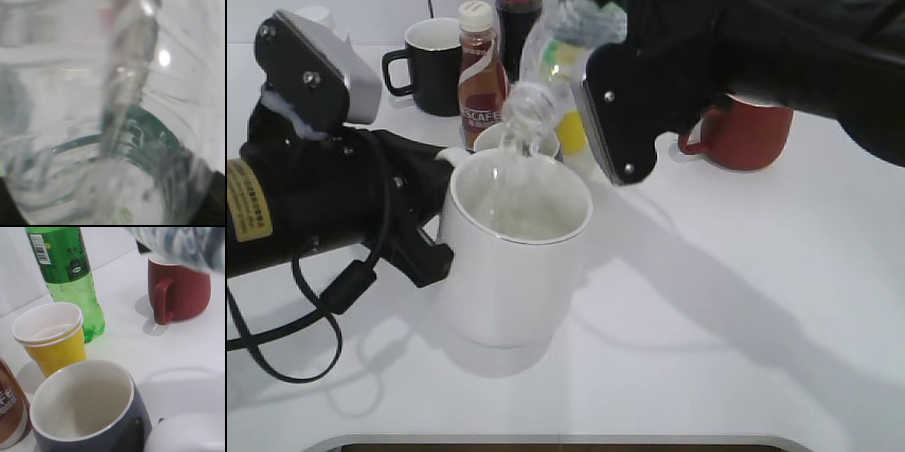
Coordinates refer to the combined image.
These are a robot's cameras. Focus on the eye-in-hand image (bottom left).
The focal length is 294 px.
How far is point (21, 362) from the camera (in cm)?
39.6
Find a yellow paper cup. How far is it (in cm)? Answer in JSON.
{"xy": [54, 337], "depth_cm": 28.6}
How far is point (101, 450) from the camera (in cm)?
19.4
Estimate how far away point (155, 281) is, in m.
0.398
